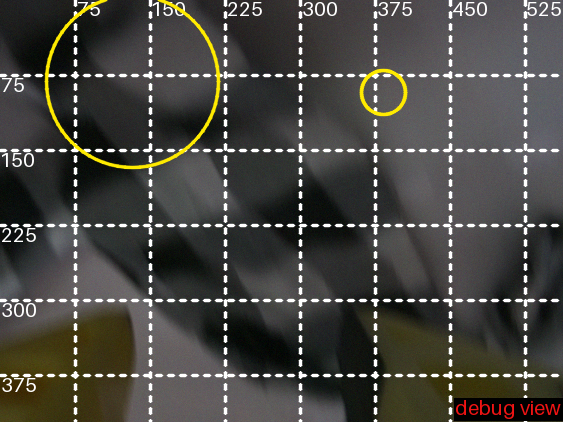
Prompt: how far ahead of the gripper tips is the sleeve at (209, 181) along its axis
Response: 14.6 centimeters.

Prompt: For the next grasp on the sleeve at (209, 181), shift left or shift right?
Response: Left.

